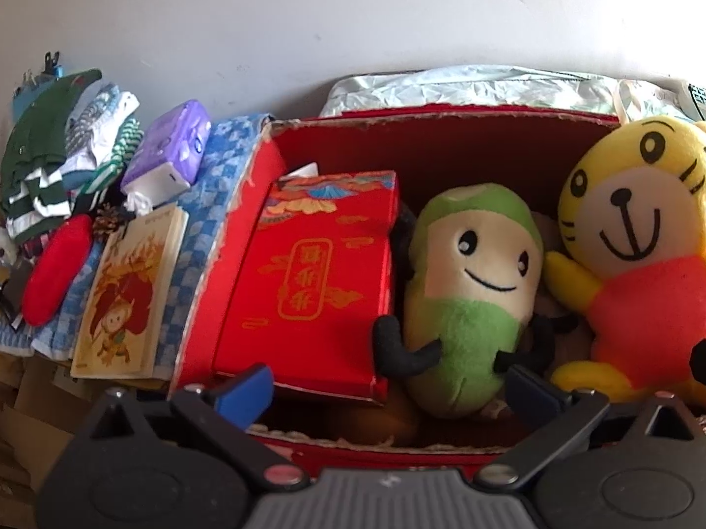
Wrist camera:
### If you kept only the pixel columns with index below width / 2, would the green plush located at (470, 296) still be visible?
No

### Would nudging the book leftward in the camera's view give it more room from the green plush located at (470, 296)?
Yes

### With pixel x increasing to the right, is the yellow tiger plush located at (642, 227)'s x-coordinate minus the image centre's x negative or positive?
Positive

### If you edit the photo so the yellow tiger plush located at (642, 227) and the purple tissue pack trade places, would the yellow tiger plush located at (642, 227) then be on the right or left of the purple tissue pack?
Left

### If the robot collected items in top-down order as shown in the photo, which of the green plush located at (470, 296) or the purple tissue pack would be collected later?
The green plush

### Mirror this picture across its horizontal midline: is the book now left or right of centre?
Left

